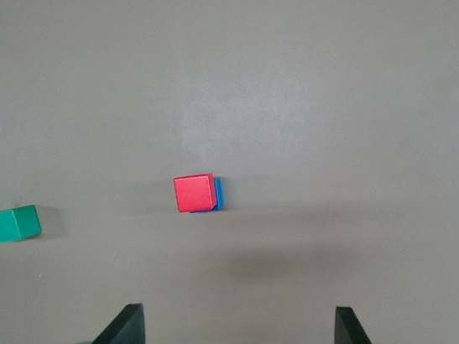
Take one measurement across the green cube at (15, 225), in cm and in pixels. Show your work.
Real size ≈ 5.0 cm
Endpoints: (12, 209), (18, 240)
Size in pixels = √((18 - 12)² + (240 - 209)²) = 32 px
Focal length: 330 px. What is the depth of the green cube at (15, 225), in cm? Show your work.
Depth = focal length · real size / size in pixels = 330 · 5.0 / 32 = 51.6 cm
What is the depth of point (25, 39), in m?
0.518
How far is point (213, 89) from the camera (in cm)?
53.0
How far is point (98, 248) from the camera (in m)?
0.561
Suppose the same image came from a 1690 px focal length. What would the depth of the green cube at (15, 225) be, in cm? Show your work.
Depth = focal length · real size / size in pixels = 1690 · 5.0 / 32 = 264.1 cm
